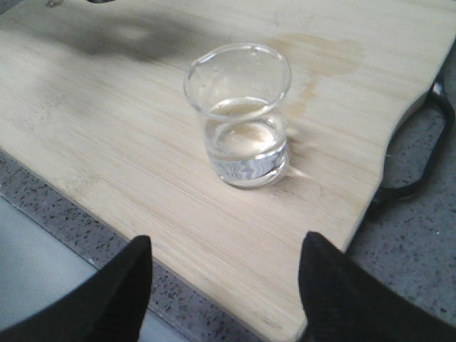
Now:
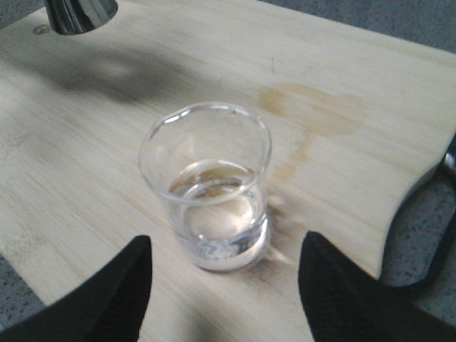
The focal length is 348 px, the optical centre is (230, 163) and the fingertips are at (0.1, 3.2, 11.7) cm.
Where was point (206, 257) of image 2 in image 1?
[238, 175]
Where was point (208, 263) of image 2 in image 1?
[240, 181]
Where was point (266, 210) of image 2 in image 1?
[285, 137]
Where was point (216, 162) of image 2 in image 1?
[242, 98]
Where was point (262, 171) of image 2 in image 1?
[282, 95]
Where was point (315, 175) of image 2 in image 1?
[322, 109]
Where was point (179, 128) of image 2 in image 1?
[211, 68]
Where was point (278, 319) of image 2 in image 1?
[302, 217]
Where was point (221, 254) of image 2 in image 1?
[251, 171]
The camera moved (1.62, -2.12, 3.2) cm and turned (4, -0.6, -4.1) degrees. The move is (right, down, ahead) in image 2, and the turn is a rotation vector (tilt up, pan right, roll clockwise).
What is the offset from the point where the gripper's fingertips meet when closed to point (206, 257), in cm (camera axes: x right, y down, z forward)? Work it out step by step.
In image 1: (238, 175)
Lens distortion: small
With the camera's turn undone = (238, 175) rotated by (-4, 0.6, 4.1) degrees = (240, 200)
Parallax in y = 200 - 257 = -57 px
Pixels from centre = 200 - 163 = 37 px
Depth = (focal length * move down - pixels from centre * move ahead) / parallax = (348 * (-2.12) - 37 * 3.2) / (-57) = (-737.76 - 118.4) / (-57) = -856.16 / (-57) = 15.0 cm
Right of the camera = (x - centre x) * depth / focal length = (206 - 230) * 15.0 / 348 = -1.0 cm
Down from the camera = (y - centre y) * depth / focal length = (257 - 163) * 15.0 / 348 = 4.1 cm
Offset = (right, down, depth) - fingertips = (-1.0, 4.1, 15.0) - (0.1, 3.2, 11.7) = (-1.1, 0.9, 3.3) cm
Between the fingers? no
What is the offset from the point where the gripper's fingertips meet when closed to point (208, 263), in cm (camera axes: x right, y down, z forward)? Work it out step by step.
In image 1: (240, 181)
Lens distortion: small
With the camera's turn undone = (240, 181) rotated by (-4, 0.6, 4.1) degrees = (242, 206)
Parallax in y = 206 - 263 = -57 px
Pixels from centre = 206 - 163 = 43 px
Depth = (focal length * move down - pixels from centre * move ahead) / parallax = (348 * (-2.12) - 43 * 3.2) / (-57) = (-737.76 - 137.6) / (-57) = -875.36 / (-57) = 15.4 cm
Right of the camera = (x - centre x) * depth / focal length = (208 - 230) * 15.4 / 348 = -1.0 cm
Down from the camera = (y - centre y) * depth / focal length = (263 - 163) * 15.4 / 348 = 4.4 cm
Offset = (right, down, depth) - fingertips = (-1.0, 4.4, 15.4) - (0.1, 3.2, 11.7) = (-1.1, 1.2, 3.7) cm
Between the fingers? no
